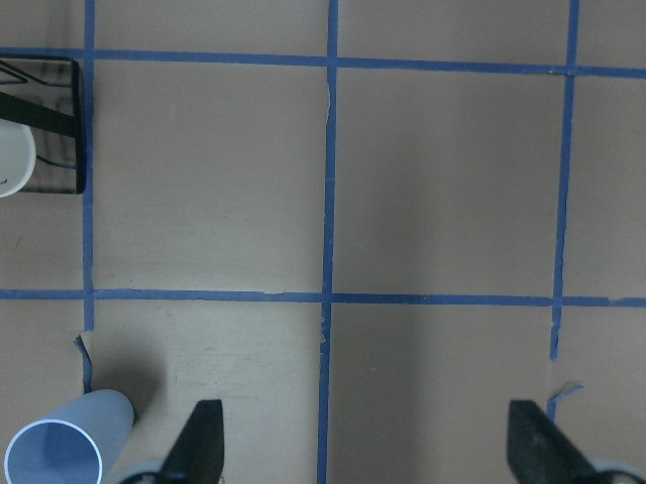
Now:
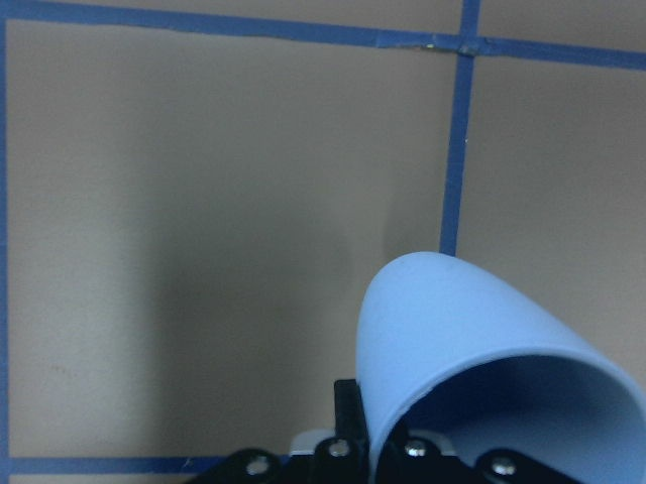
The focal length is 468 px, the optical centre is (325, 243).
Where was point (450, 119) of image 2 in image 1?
[562, 110]
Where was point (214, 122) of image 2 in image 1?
[439, 115]
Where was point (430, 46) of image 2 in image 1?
[550, 72]
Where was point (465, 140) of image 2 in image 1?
[571, 121]
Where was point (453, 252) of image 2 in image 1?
[566, 182]
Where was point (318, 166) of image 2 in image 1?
[492, 137]
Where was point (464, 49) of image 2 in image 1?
[569, 73]
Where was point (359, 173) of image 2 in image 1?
[514, 140]
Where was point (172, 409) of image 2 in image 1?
[414, 269]
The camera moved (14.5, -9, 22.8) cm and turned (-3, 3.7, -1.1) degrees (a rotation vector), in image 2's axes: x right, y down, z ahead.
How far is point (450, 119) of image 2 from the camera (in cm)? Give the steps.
Match in image 1: (562, 110)
Lens distortion: small
Without the rotation = (562, 110) rotated by (3, -3.7, 1.1) degrees = (531, 92)
Shift in x = 531 - 450 = 81 px
Pixels from centre = 531 - 325 = 206 px
Depth = (focal length × move right - pixels from centre × move ahead) / shift = (468 × 14.5 - 206 × 22.8) / 81 = (6786 - 4696.8) / 81 = 2089.2 / 81 = 25.8 cm
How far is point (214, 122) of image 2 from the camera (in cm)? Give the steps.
Match in image 1: (439, 115)
Lens distortion: small
Without the rotation = (439, 115) rotated by (3, -3.7, 1.1) degrees = (412, 92)
Shift in x = 412 - 214 = 198 px
Pixels from centre = 412 - 325 = 87 px
Depth = (focal length × move right - pixels from centre × move ahead) / shift = (468 × 14.5 - 87 × 22.8) / 198 = (6786 - 1983.6) / 198 = 4802.4 / 198 = 24.3 cm
